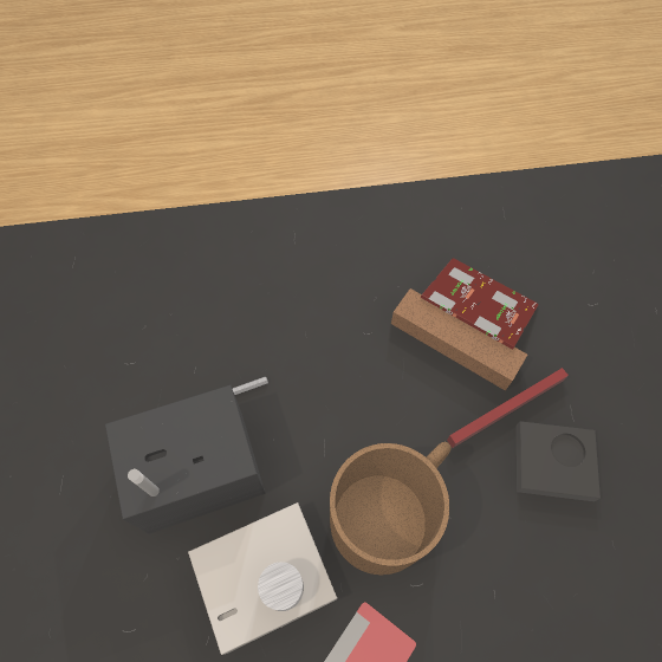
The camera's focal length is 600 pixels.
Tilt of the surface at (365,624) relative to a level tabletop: 0 deg
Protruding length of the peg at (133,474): 5.6 cm
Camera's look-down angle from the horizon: 63 deg
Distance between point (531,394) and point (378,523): 19.1 cm
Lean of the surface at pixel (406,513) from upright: 90 deg
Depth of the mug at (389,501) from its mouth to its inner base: 9.1 cm
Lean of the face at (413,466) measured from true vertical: 0 deg
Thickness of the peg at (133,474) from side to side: 0.8 cm
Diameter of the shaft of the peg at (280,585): 3.4 cm
